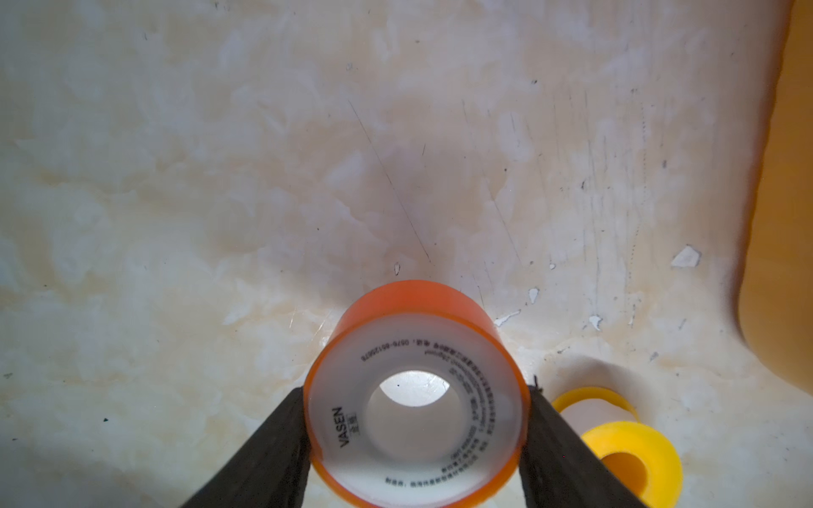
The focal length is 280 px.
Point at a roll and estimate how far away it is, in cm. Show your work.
Location: (458, 432)
Opposite edges: (304, 393), (529, 393)
Size in the image = 529 - 304 = 225 px
True size ≈ 6.3 cm
Depth = focal length * true size / size in the image = 280 * 6.3 / 225 = 7.8 cm
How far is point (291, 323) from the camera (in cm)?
15.6
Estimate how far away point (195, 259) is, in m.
0.154
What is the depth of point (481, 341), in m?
0.078
